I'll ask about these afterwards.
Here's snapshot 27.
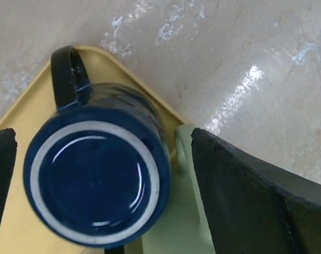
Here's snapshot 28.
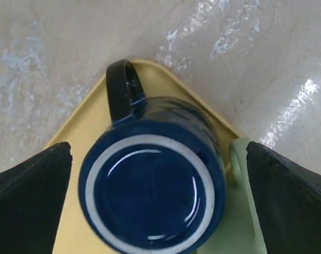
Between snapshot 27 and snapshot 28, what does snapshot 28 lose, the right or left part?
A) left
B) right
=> B
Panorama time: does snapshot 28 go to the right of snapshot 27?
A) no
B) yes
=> A
